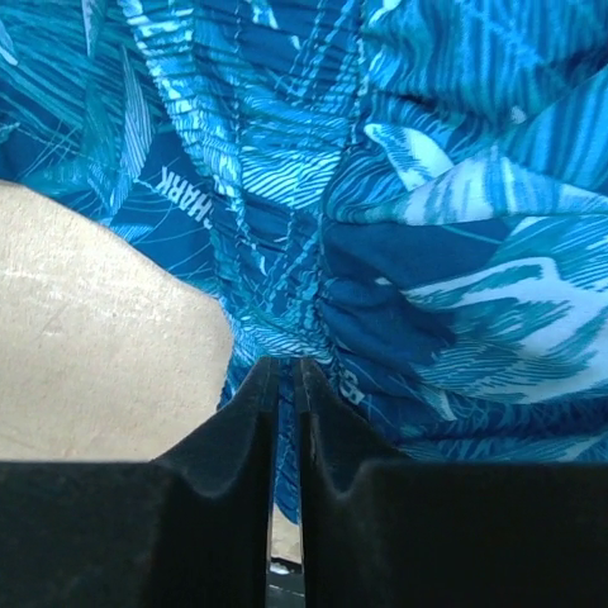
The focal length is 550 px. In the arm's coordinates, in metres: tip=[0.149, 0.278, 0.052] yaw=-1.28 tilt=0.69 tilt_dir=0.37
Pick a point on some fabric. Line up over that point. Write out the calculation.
Fabric: pixel (478, 193)
Spot straight below the gripper: (287, 369)
Gap right in the picture: about 0.042 m
Gap up in the picture: about 0.047 m
Picture right, in the arm's axes = (cos(yaw), sin(yaw)) = (cos(-1.28), sin(-1.28)) = (0.287, -0.958)
Picture up, in the arm's axes = (-sin(yaw), cos(yaw)) = (0.958, 0.287)
Move = gap right * picture right + gap up * picture up = 0.042 * (0.287, -0.958) + 0.047 * (0.958, 0.287) = (0.057, -0.027) m
Goal = tip + move = (0.149, 0.278) + (0.057, -0.027) = (0.206, 0.251) m
Distance to move = sqrt(0.057^2 + (-0.027)^2) = 0.063 m
Already lined up (within 0.02 m)? 0.063 >= 0.02, so no
